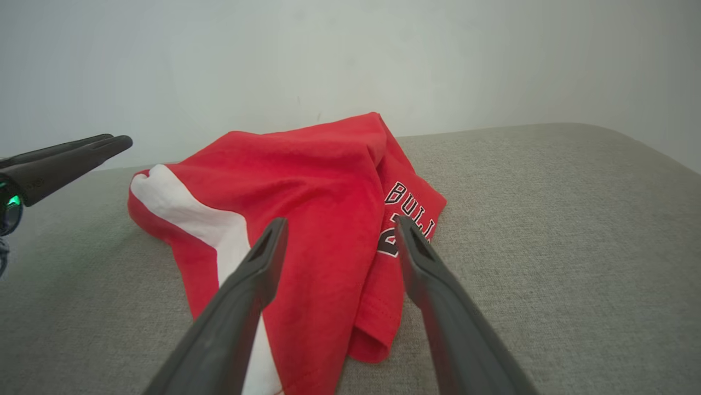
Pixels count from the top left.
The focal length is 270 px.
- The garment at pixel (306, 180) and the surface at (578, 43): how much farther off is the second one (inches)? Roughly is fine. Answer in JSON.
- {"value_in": 10}
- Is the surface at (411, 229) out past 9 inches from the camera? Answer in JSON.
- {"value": false}
